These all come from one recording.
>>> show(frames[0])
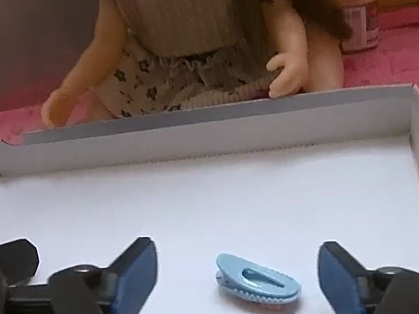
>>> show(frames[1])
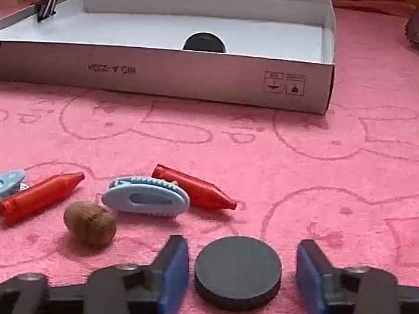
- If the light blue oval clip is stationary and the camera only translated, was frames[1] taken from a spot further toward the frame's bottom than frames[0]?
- Yes.
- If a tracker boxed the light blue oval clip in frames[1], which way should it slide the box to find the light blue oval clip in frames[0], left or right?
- Right.
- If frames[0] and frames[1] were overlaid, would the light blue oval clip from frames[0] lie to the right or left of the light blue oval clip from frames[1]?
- Right.
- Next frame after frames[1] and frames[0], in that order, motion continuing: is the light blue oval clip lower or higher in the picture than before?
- Lower.
